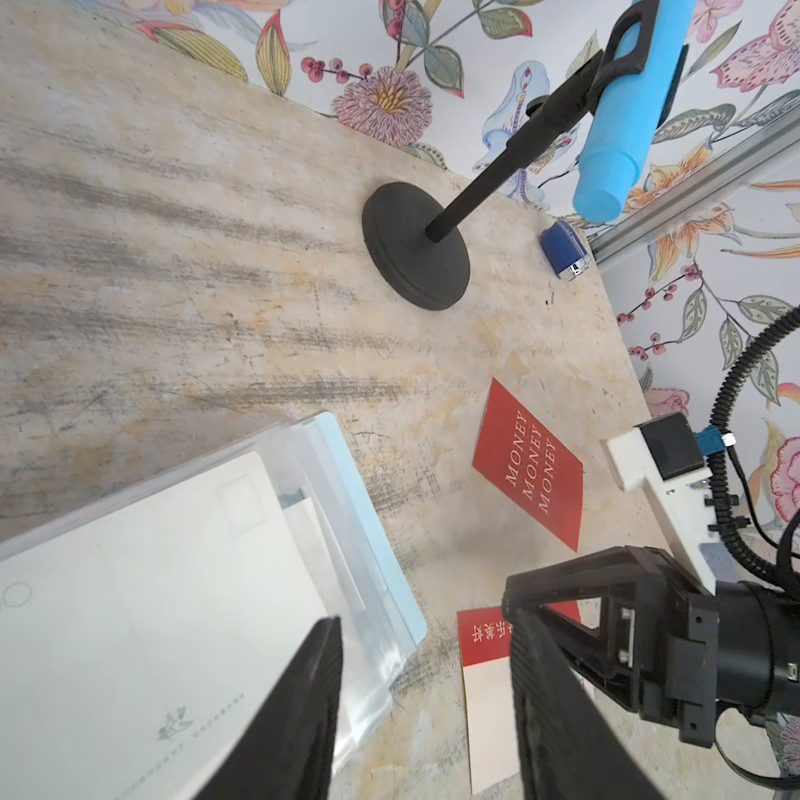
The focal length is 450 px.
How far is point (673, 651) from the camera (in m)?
0.209
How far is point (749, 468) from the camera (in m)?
0.616
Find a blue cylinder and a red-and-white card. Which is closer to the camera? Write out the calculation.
Blue cylinder: at (611, 162), depth ≈ 21.8 cm
Red-and-white card: at (523, 459), depth ≈ 40.3 cm
Compare the depths: 21.8 < 40.3
Closer to the camera: blue cylinder
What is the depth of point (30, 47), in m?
0.239
